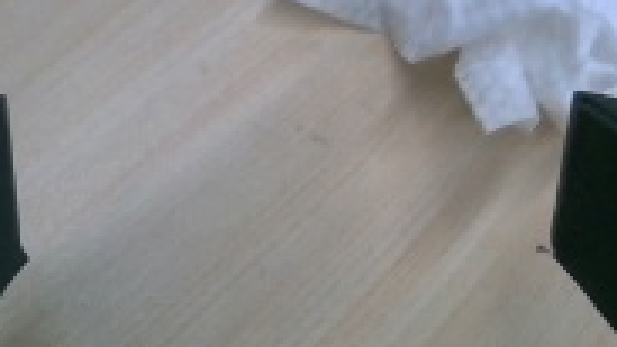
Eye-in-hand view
Input: In three-dimensional space, how far apart are the spot at pixel (527, 288) and the spot at pixel (116, 176)?
Output: It comes to 0.086m.
Input: I'd like the distance from the camera to the spot at pixel (527, 288).
Output: Somewhere near 0.158m.
Input: What's the camera depth reading for the spot at pixel (207, 35)?
Output: Maybe 0.155m.
Input: Along the viewing direction, how far away is the spot at pixel (116, 176)?
Output: It's 0.138m away.
Input: Between the spot at pixel (207, 35) and the spot at pixel (450, 133), what's the distance?
Output: Somewhere around 0.057m.
Input: I'm checking: the spot at pixel (45, 8) further than 0.3m from the camera? (Y/N)
Output: N
Input: How much distance lies between the spot at pixel (45, 8) and the spot at pixel (278, 65), point to point?
Output: I get 0.051m.
Input: So how far away from us is the spot at pixel (450, 133) in this picture?
Output: Roughly 0.166m.
